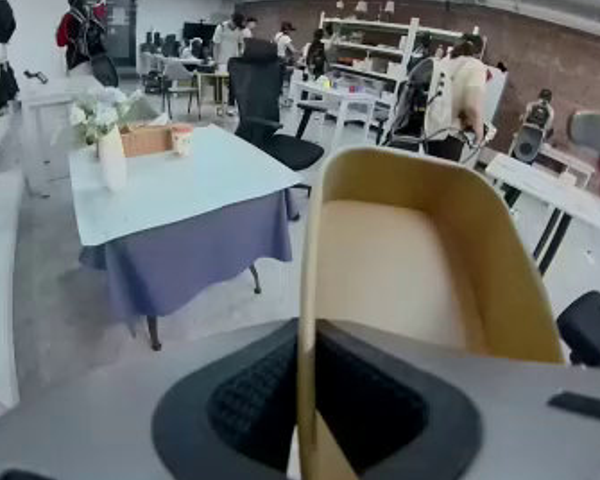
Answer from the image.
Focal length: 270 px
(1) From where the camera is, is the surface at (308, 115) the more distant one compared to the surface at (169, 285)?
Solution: Yes.
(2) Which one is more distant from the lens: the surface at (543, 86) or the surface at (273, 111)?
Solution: The surface at (543, 86).
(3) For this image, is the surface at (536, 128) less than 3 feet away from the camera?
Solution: No.
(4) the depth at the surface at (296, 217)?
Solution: About 6.5 feet.
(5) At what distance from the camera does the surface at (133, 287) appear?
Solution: About 2.5 feet.
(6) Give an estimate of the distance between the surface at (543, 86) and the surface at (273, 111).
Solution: About 12.7 feet.
